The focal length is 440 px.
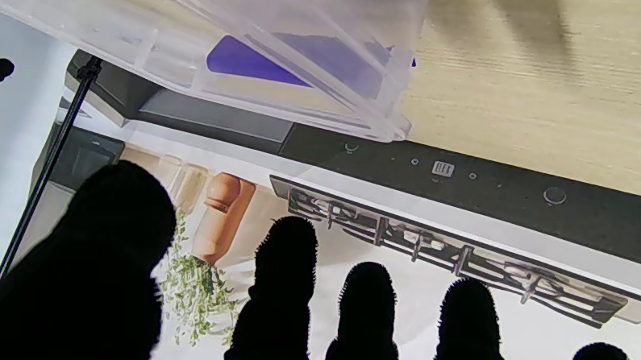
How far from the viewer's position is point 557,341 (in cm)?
45.5

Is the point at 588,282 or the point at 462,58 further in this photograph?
the point at 588,282

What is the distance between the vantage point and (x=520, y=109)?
0.323 m

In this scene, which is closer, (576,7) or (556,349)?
(576,7)

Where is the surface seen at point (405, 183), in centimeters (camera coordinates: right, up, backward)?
(11.0, -0.5, -57.3)

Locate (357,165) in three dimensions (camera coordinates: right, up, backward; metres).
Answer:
(0.051, 0.020, -0.608)

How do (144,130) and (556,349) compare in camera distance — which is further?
(144,130)

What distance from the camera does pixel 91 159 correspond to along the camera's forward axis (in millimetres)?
1011

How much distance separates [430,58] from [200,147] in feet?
1.816

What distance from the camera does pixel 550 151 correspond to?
0.394 meters

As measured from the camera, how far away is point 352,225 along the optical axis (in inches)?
24.40

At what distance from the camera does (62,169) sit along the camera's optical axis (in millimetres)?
1054

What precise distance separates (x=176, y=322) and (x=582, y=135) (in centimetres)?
61.5

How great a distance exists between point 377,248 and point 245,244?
0.221m

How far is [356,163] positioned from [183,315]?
368 mm

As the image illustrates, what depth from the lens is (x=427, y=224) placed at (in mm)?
543

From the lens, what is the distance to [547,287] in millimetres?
475

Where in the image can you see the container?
(209, 4)
